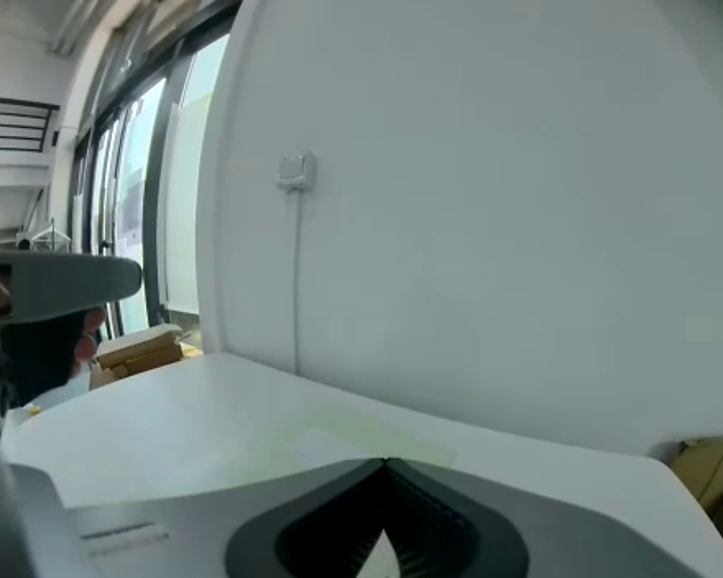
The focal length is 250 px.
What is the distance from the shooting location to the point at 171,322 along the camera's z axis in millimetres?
1437

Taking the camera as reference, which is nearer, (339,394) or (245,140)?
(339,394)

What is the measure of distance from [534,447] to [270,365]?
0.684 m

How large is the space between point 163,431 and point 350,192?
2.011 feet

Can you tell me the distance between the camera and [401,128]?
1.676ft

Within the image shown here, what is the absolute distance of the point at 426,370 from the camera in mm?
520

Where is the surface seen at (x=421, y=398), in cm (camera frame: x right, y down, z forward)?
(13.9, 25.3, 52.7)

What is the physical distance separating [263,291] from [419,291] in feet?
1.372

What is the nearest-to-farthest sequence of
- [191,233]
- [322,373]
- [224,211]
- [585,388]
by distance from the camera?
[585,388], [322,373], [224,211], [191,233]

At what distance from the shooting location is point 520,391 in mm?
444

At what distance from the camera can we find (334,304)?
1.955ft

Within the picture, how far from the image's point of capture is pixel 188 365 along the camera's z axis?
616mm

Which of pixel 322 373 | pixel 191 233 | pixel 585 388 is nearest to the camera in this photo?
pixel 585 388

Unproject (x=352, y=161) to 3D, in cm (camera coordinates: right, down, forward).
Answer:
(-2.4, -29.3, 55.7)

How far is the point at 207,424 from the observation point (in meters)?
0.379

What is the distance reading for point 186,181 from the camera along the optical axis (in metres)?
1.238

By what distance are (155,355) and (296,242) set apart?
59.0cm

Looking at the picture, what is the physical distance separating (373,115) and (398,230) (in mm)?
279

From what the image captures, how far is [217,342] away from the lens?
0.731m

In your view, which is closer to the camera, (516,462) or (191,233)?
(516,462)

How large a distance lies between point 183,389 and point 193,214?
1.092 metres

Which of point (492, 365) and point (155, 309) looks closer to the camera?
point (492, 365)

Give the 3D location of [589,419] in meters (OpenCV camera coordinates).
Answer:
(0.527, 0.282, 0.382)
